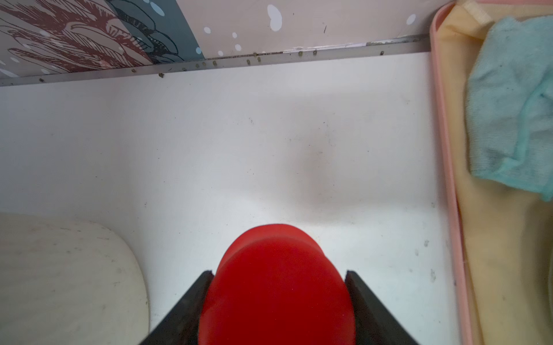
The distance separating the lid located at <270, 301> from the fingertips is 0.02 m.
